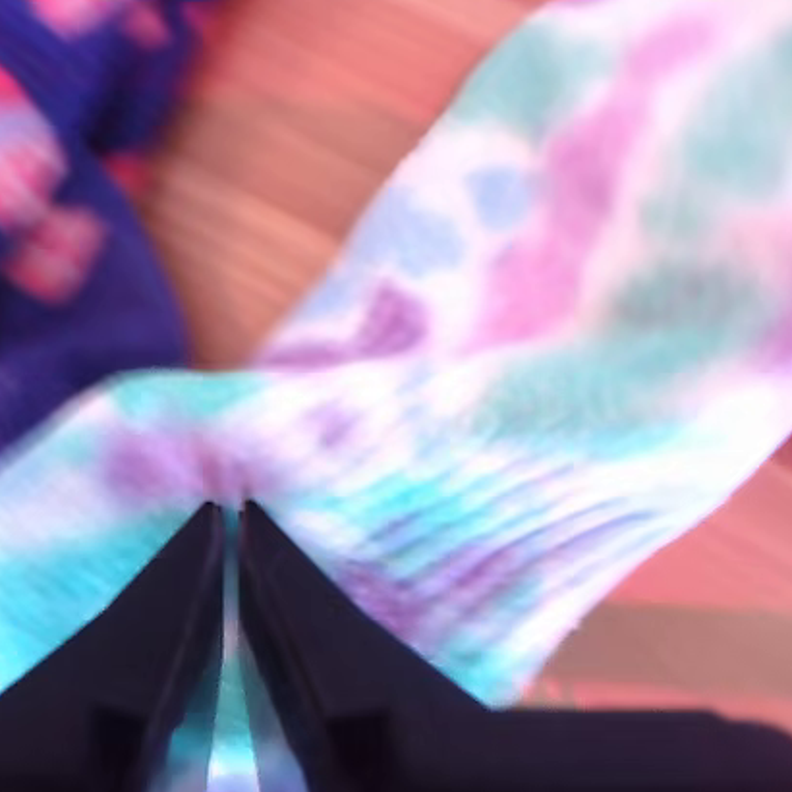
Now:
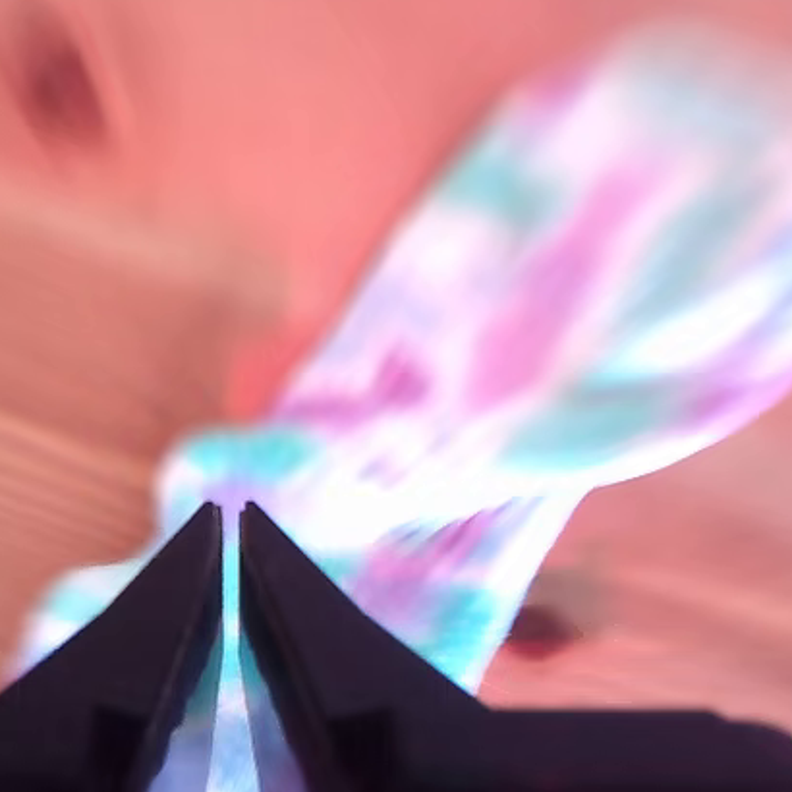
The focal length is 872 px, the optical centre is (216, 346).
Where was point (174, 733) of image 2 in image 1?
on the gripper
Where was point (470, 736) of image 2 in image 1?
on the gripper
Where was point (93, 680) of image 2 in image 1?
on the gripper
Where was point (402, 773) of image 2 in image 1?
on the gripper
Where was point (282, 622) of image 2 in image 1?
on the gripper
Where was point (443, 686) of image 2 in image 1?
on the gripper
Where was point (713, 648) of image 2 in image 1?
out of view
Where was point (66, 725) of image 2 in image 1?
on the gripper
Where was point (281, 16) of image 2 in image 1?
out of view
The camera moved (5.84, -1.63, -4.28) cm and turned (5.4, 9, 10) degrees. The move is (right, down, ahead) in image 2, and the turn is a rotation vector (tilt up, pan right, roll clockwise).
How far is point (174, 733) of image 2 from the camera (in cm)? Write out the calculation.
In image 1: it moves with the camera, so can't triangulate
Depth by eye ≈ 8.6 cm
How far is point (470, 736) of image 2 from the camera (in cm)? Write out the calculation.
In image 1: it moves with the camera, so can't triangulate
Depth by eye ≈ 5.5 cm
